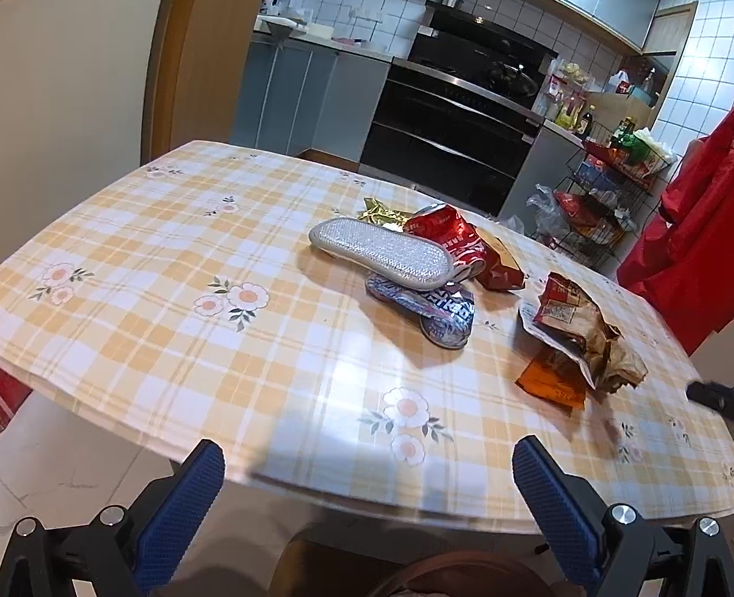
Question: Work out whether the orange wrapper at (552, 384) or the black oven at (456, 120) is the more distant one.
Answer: the black oven

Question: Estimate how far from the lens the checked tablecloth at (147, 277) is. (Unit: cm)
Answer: 29.4 centimeters

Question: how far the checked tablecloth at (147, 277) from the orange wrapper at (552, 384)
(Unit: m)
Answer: 0.418 meters

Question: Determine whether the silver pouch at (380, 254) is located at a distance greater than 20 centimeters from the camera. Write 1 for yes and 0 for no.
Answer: 1

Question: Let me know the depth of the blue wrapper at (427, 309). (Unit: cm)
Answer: 33.0 centimeters

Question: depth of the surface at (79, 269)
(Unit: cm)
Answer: 27.4 centimeters

